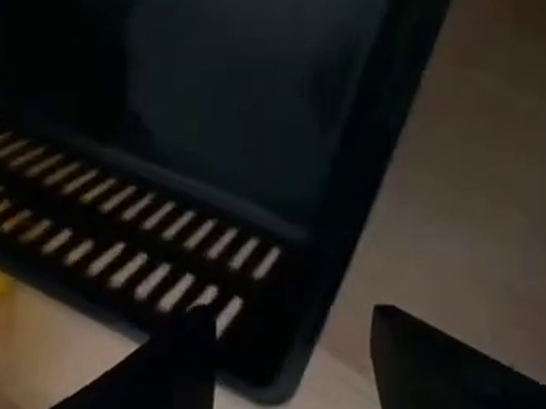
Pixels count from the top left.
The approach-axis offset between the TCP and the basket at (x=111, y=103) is 0.070 meters.
